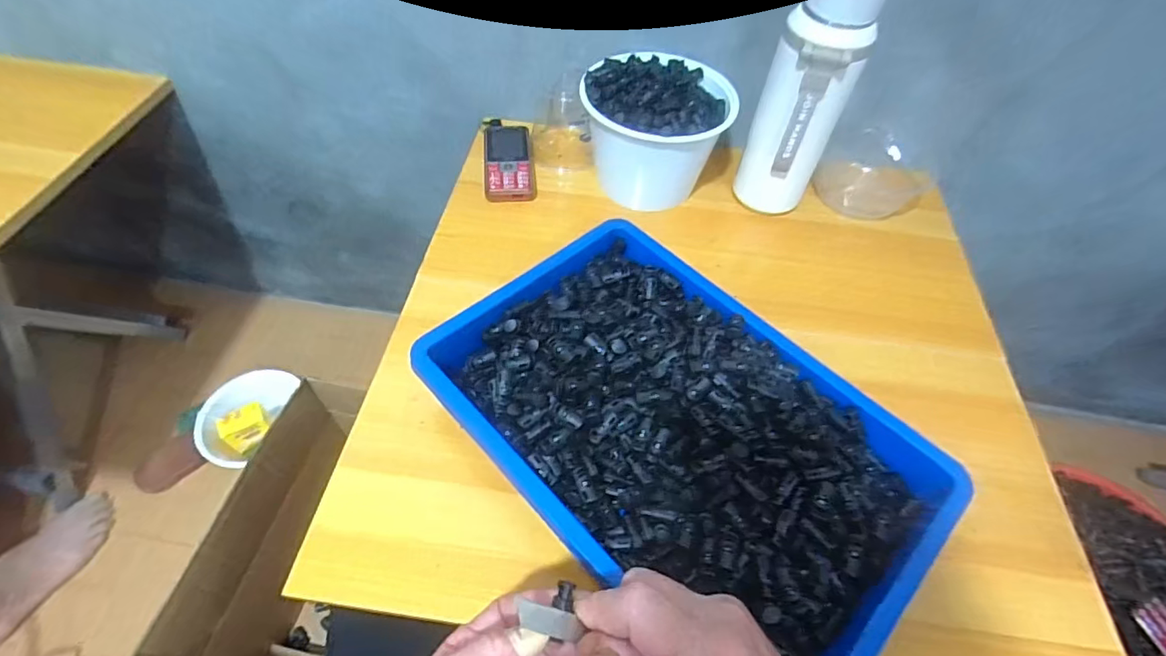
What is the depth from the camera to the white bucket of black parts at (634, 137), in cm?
62.0
